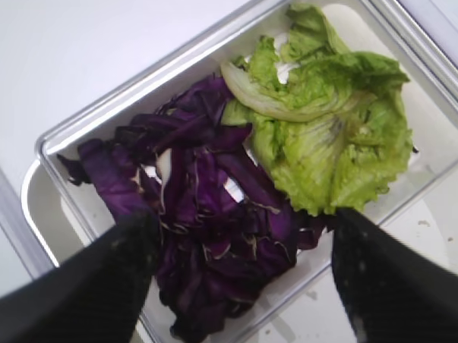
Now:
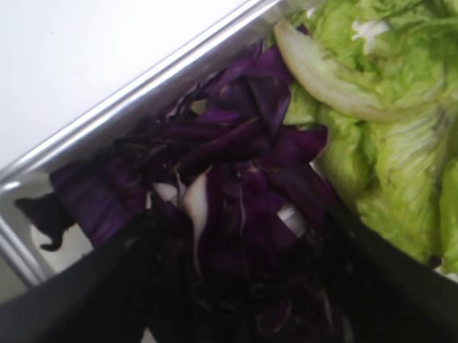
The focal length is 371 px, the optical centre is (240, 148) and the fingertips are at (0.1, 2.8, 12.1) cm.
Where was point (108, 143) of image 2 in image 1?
[113, 129]
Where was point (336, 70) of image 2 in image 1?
[259, 89]
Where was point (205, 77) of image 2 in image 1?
[176, 94]
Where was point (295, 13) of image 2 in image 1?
[237, 58]
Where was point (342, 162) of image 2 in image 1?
[264, 147]
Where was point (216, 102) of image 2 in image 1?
[181, 107]
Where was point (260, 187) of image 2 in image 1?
[209, 162]
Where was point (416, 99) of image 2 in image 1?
[315, 109]
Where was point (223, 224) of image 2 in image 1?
[185, 189]
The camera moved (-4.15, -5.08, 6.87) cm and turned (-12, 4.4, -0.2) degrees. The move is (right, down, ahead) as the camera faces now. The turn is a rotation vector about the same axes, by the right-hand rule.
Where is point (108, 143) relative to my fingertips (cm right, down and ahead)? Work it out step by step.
Match in image 1: (113, 129)
Lens distortion: small
With the camera's turn undone = (113, 129) rotated by (12, -4.4, 0.2) degrees = (75, 47)
Parallax in y = 47 - 143 = -96 px
Pixels from centre = 47 - 148 = -101 px
Depth = (focal length * move down - pixels from centre * move ahead) / parallax = (371 * (-5.08) - (-101) * 6.87) / (-96) = (-1884.68 - (-693.87)) / (-96) = -1190.81 / (-96) = 12.4 cm
Right of the camera = (x - centre x) * depth / focal length = (108 - 240) * 12.4 / 371 = -4.4 cm
Down from the camera = (y - centre y) * depth / focal length = (143 - 148) * 12.4 / 371 = -0.2 cm
Offset = (right, down, depth) - fingertips = (-4.4, -0.2, 12.4) - (0.1, 2.8, 12.1) = (-4.5, -3.0, 0.3) cm
Between the fingers? no
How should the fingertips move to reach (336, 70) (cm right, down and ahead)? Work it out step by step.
Match in image 1: (259, 89)
Lens distortion: small
With the camera's turn undone = (259, 89) rotated by (12, -4.4, 0.2) degrees = (231, 5)
Parallax in x = 231 - 336 = -105 px
Pixels from centre = 231 - 240 = -9 px
Depth = (focal length * move right - pixels from centre * move ahead) / parallax = (371 * (-4.15) - (-9) * 6.87) / (-105) = (-1539.65 - (-61.83)) / (-105) = -1477.82 / (-105) = 14.1 cm
Right of the camera = (x - centre x) * depth / focal length = (336 - 240) * 14.1 / 371 = 3.6 cm
Down from the camera = (y - centre y) * depth / focal length = (70 - 148) * 14.1 / 371 = -3.0 cm
Offset = (right, down, depth) - fingertips = (3.6, -3.0, 14.1) - (0.1, 2.8, 12.1) = (3.5, -5.8, 2.0) cm
Between the fingers? no
